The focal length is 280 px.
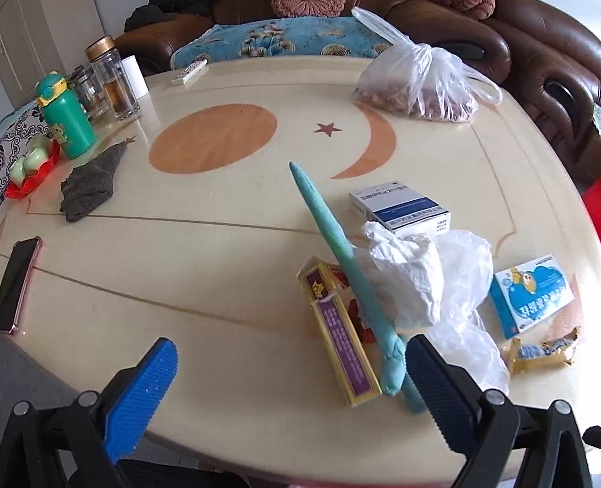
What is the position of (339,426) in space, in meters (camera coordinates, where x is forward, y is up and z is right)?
(0.175, -0.133, 0.030)

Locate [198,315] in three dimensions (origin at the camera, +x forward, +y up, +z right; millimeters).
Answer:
(232, -62, -91)

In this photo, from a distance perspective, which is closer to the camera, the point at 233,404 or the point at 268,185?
the point at 233,404

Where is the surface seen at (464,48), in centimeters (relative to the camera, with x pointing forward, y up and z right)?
(72.0, 73.7, 60.7)

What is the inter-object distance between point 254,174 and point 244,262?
0.407ft

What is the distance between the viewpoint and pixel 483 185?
0.307 metres

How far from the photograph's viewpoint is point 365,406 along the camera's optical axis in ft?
0.595

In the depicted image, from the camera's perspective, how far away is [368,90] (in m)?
0.410

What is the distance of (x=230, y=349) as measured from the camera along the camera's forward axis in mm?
214

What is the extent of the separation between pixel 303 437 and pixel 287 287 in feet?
0.416

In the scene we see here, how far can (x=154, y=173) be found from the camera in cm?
35.8

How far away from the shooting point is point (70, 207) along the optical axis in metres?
0.310

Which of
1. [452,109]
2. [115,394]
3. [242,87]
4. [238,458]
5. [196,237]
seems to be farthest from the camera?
[242,87]

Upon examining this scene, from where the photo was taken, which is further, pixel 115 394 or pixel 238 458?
pixel 238 458

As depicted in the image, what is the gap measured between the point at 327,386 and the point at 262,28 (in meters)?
1.286

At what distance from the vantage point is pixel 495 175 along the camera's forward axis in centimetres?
32.0

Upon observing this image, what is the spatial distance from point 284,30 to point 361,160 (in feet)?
3.245

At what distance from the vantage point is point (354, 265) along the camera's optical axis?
17.3 cm

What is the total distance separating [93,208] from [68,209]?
0.044 metres

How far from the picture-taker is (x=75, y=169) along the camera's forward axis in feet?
1.116

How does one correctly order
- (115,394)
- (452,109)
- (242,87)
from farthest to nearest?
1. (242,87)
2. (452,109)
3. (115,394)

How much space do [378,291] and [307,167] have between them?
0.212 metres

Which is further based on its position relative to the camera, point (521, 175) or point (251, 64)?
point (251, 64)
